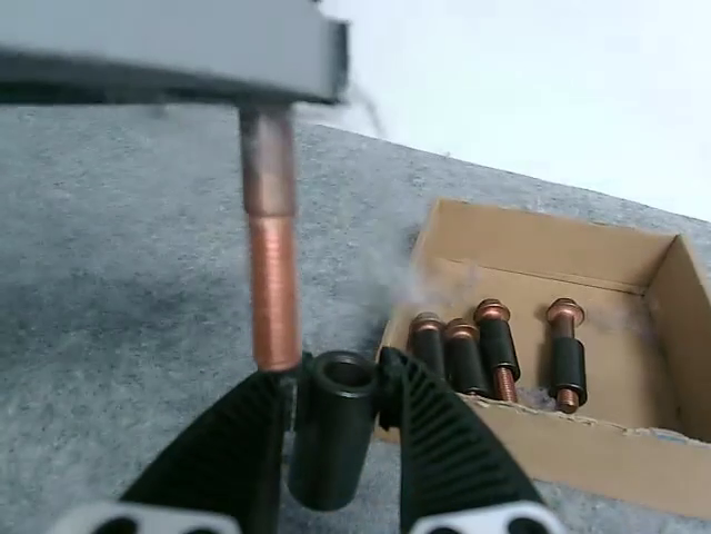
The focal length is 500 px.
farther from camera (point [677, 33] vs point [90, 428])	Point [677, 33].
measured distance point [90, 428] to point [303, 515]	11.2 centimetres.
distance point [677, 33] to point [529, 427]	32.5 centimetres.
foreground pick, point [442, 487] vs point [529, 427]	Point [442, 487].
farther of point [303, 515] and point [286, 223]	Point [303, 515].
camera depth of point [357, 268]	35.0 centimetres.
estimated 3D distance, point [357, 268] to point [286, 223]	25.4 centimetres.
